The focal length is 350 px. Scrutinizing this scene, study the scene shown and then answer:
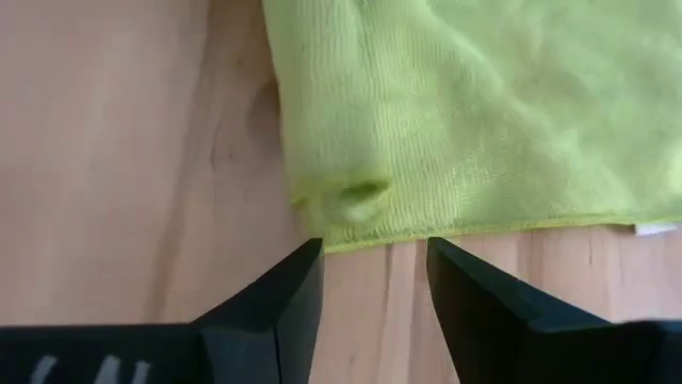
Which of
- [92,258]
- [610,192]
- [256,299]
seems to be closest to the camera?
[256,299]

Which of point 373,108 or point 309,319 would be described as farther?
point 373,108

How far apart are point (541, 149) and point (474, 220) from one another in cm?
4.4

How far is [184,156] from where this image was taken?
0.414 feet

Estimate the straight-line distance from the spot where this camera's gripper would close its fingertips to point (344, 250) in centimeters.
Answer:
2.0

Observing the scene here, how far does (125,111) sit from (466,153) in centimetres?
13.2

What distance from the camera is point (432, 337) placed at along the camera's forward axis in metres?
0.13

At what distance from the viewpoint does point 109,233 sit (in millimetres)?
116

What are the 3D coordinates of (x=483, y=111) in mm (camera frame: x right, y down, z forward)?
(59, -34, 146)

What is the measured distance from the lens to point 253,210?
12.6 centimetres

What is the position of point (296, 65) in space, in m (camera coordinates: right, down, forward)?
(-0.017, -0.045, 0.123)

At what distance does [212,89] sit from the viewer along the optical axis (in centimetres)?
13.4

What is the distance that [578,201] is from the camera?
0.15 metres

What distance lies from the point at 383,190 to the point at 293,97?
0.05 m

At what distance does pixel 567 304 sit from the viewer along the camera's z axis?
6.5 cm

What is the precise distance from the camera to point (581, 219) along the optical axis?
0.15 m

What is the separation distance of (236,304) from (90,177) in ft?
0.30

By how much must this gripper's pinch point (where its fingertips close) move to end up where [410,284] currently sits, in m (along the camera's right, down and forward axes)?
(0.015, 0.016, 0.021)

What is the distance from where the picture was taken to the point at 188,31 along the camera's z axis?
0.14m

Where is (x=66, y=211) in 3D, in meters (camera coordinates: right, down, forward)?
(-0.093, 0.006, 0.115)

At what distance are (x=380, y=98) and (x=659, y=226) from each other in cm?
14.0

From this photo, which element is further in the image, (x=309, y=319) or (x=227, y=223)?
(x=227, y=223)

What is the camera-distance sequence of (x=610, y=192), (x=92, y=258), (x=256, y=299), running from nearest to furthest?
1. (x=256, y=299)
2. (x=92, y=258)
3. (x=610, y=192)

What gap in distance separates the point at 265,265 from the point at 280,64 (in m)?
0.07

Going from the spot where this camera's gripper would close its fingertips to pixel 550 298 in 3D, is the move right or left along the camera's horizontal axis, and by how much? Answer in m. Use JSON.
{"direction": "right", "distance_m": 0.029}

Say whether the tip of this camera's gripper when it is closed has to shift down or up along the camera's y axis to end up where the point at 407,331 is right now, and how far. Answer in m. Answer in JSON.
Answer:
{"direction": "down", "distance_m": 0.032}

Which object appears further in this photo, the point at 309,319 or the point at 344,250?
the point at 344,250
